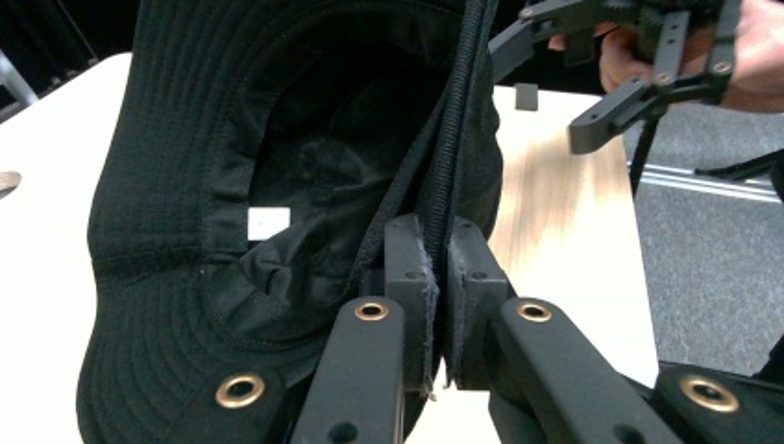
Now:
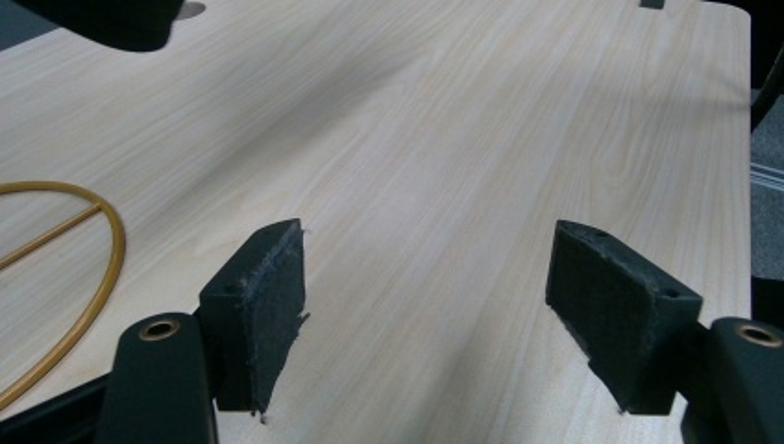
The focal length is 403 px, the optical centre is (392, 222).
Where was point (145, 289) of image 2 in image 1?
out of view
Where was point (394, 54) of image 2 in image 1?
hidden
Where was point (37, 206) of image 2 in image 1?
out of view
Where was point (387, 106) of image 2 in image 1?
hidden
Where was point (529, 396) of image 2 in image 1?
out of view
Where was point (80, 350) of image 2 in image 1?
out of view
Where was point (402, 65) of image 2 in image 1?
hidden
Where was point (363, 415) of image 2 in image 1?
out of view
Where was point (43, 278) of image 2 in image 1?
out of view
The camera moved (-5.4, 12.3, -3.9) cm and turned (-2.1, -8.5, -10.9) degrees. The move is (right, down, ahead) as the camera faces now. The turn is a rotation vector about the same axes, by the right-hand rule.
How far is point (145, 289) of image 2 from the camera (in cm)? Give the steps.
Same point in image 1: out of view, so can't triangulate
Estimated depth ≈ 19.8 cm
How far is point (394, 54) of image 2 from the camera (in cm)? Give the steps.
Same point in image 1: hidden, so can't triangulate
Estimated depth ≈ 34.6 cm
